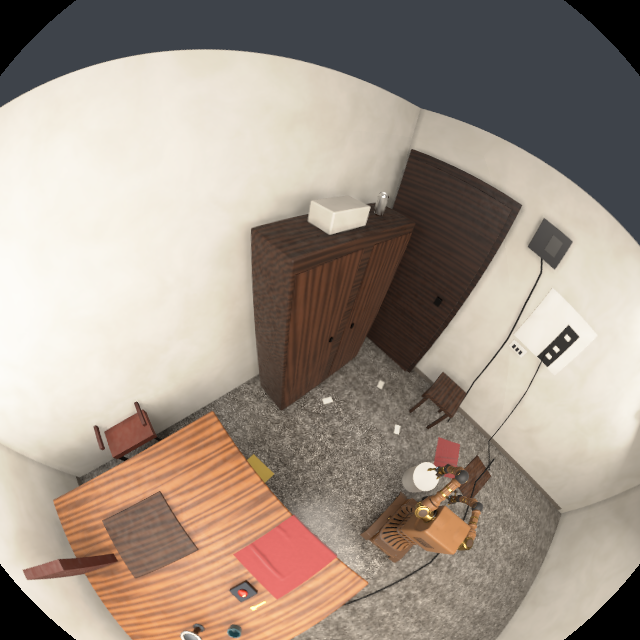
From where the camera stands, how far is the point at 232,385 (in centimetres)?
224.1

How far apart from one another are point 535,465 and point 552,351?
1653mm

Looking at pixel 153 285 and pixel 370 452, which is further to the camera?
pixel 370 452

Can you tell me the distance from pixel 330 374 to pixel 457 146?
96.84 inches

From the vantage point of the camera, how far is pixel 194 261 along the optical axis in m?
1.144

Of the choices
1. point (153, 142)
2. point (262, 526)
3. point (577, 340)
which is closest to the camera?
point (153, 142)

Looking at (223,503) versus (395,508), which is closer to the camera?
(223,503)

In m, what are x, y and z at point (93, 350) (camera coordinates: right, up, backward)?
(-1.256, -0.169, -0.922)

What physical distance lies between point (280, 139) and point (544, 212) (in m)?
1.823

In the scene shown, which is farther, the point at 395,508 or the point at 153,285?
the point at 395,508

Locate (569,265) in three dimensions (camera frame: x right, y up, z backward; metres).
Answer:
(1.837, 0.401, -1.072)

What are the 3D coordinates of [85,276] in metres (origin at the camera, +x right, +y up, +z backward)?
(-1.049, 0.195, -0.711)

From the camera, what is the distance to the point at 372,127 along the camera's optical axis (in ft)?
4.162

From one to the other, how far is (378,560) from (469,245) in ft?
9.102

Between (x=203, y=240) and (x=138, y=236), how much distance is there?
0.350 m

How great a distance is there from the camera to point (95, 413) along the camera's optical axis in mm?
1110

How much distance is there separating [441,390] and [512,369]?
2.483ft

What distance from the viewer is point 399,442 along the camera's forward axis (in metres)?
2.167

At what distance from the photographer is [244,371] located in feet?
7.330

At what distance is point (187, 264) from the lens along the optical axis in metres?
1.122

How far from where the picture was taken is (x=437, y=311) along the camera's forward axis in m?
2.071

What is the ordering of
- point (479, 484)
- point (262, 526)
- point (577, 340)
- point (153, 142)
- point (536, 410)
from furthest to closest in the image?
point (479, 484) > point (536, 410) > point (577, 340) > point (262, 526) > point (153, 142)

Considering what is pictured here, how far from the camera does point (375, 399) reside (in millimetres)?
2476
